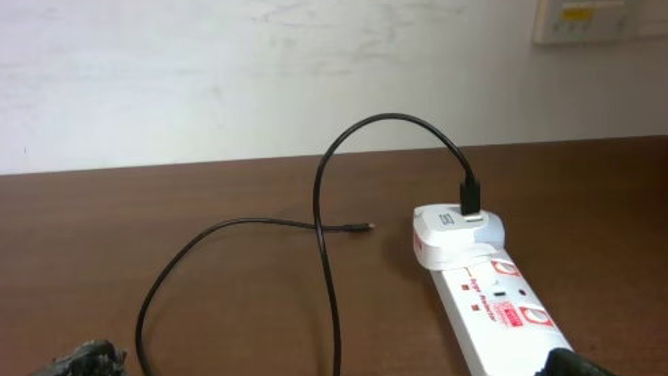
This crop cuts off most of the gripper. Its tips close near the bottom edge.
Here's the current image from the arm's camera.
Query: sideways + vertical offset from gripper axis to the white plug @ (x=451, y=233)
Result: Go 9.0 cm right and 9.2 cm down.
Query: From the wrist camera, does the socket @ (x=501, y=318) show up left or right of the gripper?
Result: Going by the photo, right.
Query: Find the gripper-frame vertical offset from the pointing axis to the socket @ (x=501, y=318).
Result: Go 12.6 cm down.
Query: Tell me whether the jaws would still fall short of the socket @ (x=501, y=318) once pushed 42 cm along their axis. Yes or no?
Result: no
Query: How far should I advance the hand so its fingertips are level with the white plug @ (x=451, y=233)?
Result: It's 23.4 cm.
